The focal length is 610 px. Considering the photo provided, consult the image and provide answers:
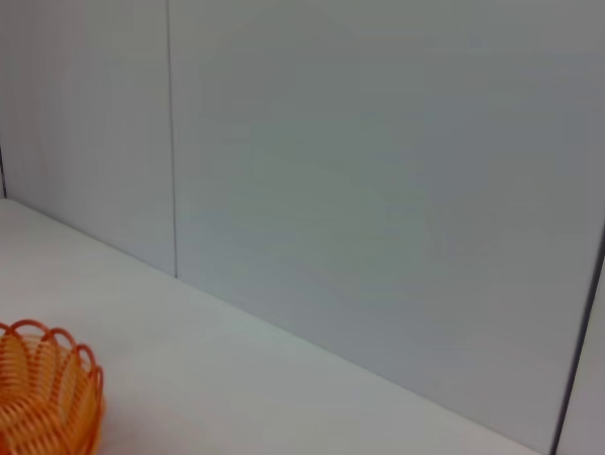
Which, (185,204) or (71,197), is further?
(71,197)

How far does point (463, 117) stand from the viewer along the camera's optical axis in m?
0.383

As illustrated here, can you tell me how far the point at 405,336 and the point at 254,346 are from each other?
5.34 inches

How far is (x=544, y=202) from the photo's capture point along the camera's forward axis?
36.5cm

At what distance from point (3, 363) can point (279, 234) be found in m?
0.226

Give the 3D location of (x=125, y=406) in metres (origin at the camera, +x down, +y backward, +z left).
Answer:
(0.127, -0.439, 0.125)

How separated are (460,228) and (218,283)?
27.4 cm

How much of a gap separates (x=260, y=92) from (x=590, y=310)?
0.936 ft

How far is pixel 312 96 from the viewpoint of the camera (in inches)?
17.98

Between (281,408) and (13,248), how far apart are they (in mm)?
417

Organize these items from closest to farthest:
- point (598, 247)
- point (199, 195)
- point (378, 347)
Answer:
point (598, 247) < point (378, 347) < point (199, 195)

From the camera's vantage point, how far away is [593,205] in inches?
13.68

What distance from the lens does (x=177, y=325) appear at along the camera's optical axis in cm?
55.3

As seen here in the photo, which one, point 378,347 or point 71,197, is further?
point 71,197

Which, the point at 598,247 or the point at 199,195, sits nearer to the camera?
the point at 598,247

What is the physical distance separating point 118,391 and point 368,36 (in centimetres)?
31.0

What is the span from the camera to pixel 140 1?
562mm

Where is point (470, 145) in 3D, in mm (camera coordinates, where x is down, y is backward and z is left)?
(-51, -384, -105)

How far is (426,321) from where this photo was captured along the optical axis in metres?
0.444

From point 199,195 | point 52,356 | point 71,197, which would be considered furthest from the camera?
point 71,197

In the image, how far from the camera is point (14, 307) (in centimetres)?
57.1

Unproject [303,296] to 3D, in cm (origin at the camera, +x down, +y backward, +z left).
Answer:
(5.9, -52.2, 0.0)

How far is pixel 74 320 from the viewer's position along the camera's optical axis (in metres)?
0.552
